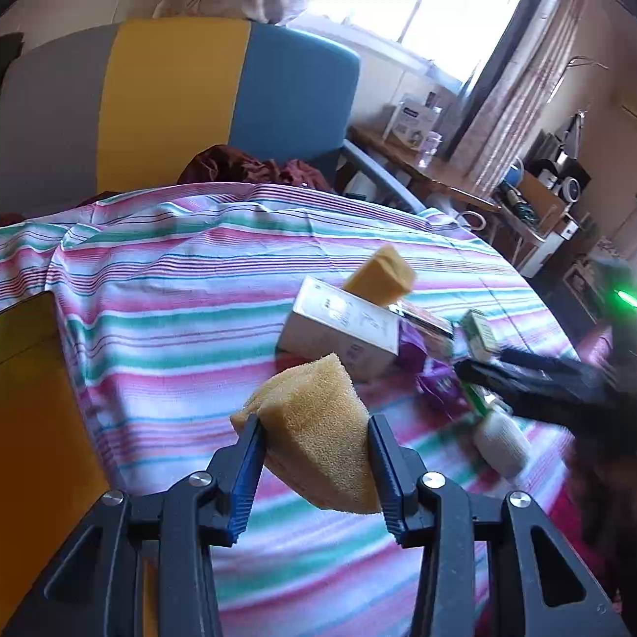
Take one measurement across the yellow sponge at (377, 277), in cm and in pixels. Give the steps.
Real size ≈ 5.1 cm
Endpoints: (364, 263), (398, 299)
Apparent size = sqrt((398 - 364)^2 + (299 - 263)^2) = 50 px
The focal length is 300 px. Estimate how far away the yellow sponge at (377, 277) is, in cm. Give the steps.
Distance = focal length * real size / apparent size = 300 * 5.1 / 50 = 30.6 cm
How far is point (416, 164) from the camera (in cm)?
88.0
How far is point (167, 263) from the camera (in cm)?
27.9
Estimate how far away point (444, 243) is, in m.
0.557
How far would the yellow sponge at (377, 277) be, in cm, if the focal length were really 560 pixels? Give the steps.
Distance = focal length * real size / apparent size = 560 * 5.1 / 50 = 57.1 cm
